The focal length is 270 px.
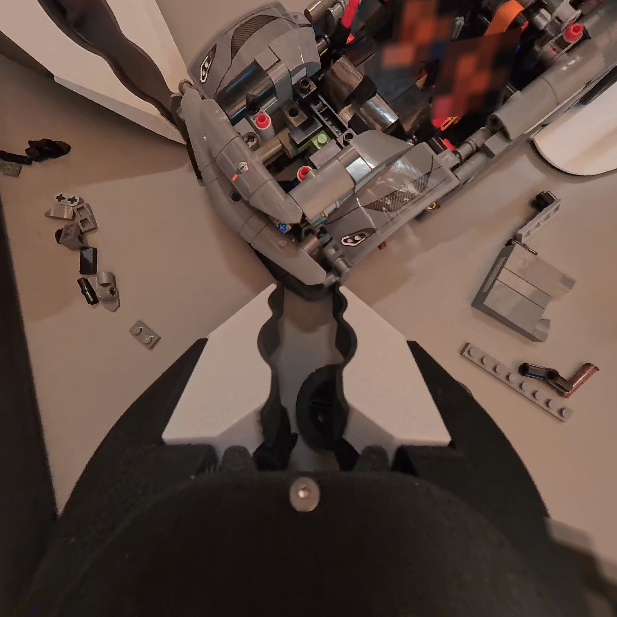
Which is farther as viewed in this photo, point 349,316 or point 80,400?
point 80,400

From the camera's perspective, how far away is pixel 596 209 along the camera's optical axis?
160mm

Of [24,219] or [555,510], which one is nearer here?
[555,510]

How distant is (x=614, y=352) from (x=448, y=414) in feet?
0.520

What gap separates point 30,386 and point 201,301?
106mm

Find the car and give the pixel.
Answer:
(299, 186)

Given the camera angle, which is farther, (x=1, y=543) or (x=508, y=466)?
(x=1, y=543)

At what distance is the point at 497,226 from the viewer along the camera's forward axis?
16.0 cm

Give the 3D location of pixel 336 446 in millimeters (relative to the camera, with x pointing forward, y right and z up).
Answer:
(144, 15, -75)

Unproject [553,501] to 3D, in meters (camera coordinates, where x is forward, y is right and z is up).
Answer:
(0.140, 0.130, -0.102)

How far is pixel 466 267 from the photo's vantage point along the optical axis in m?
0.157

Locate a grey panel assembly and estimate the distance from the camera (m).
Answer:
(518, 295), 0.146 m

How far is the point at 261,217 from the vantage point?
12.4 centimetres

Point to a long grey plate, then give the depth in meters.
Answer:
(515,381), 0.144 meters

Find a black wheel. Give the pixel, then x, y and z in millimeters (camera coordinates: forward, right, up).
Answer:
(320, 412), at (146, 6, -57)

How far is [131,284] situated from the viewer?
15.9 cm

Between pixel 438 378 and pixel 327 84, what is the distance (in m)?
0.137

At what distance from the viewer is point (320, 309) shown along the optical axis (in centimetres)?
15.6

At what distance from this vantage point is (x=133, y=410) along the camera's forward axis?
0.068 metres

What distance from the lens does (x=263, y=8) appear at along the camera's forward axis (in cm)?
12.5

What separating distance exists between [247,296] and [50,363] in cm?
11.9
